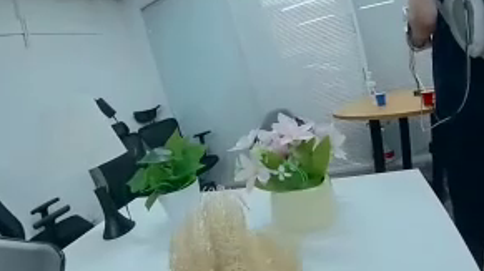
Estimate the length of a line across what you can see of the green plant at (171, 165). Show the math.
Real size ≈ 18.6 cm
Edge pixels: (135, 192), (201, 145)
Apparent size = sqrt((201 - 135)^2 + (192 - 145)^2) = 81 px
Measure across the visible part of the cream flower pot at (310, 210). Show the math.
Real size ≈ 12.0 cm
Edge pixels: (271, 218), (335, 201)
Apparent size = sqrt((335 - 271)^2 + (218 - 201)^2) = 66 px
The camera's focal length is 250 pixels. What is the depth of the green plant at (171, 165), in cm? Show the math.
Depth = focal length * real size / apparent size = 250 * 18.6 / 81 = 57.4 cm
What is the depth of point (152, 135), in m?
2.59
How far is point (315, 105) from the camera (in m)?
2.28
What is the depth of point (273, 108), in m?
2.43
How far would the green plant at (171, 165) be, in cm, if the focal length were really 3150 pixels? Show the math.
Depth = focal length * real size / apparent size = 3150 * 18.6 / 81 = 723.3 cm
